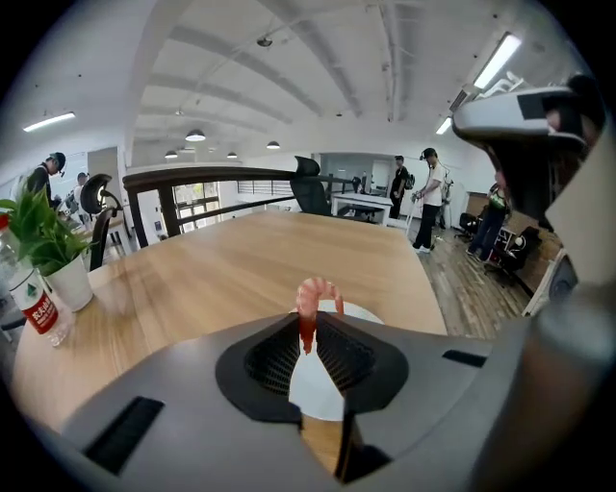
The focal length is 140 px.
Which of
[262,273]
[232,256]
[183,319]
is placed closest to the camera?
[183,319]

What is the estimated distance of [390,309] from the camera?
0.677 feet

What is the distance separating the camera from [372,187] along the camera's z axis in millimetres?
5177

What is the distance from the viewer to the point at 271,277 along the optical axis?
0.921 feet

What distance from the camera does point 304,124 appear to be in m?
4.80

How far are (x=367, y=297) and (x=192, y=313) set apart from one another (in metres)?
0.29

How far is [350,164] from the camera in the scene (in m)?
5.20

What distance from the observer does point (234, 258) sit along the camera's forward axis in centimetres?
33.8

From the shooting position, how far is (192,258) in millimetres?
318

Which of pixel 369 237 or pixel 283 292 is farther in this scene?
pixel 369 237

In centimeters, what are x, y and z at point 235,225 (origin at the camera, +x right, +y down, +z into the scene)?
(-31.0, -7.9, 59.1)

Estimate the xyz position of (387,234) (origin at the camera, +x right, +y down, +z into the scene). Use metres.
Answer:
(0.325, -0.034, 0.543)

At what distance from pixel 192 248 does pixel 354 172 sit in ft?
19.93

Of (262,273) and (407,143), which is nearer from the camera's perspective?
(262,273)

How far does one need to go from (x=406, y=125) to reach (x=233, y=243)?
607.8cm

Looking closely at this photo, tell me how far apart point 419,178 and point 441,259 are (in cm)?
367.9

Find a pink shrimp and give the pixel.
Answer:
(311, 306)

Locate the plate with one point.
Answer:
(331, 384)

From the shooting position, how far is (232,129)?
4416mm
